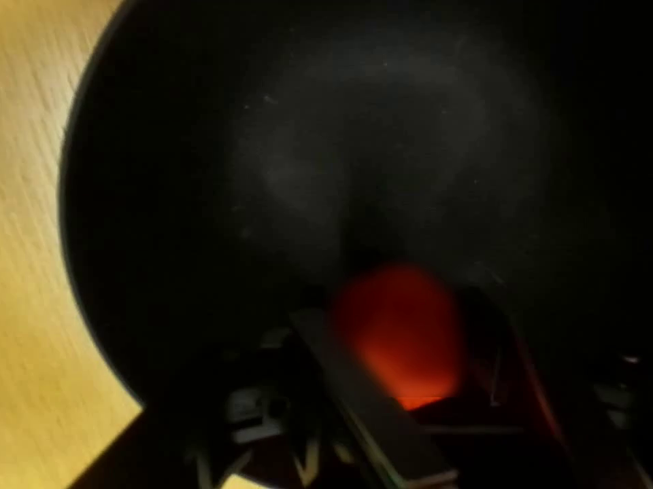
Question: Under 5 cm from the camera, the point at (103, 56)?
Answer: no

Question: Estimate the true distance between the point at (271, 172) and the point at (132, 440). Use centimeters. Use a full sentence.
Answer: The point at (271, 172) and the point at (132, 440) sit about 10.3 cm from each other.

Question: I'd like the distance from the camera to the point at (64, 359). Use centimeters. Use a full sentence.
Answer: The point at (64, 359) appears at a camera distance of 21.2 cm.

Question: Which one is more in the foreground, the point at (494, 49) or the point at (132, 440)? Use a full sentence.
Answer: The nearer to the camera, of the point at (494, 49) and the point at (132, 440), is the point at (132, 440).

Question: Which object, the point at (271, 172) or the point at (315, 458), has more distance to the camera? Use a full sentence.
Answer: Depth comparison of the point at (271, 172) and the point at (315, 458): the farther is the point at (271, 172).

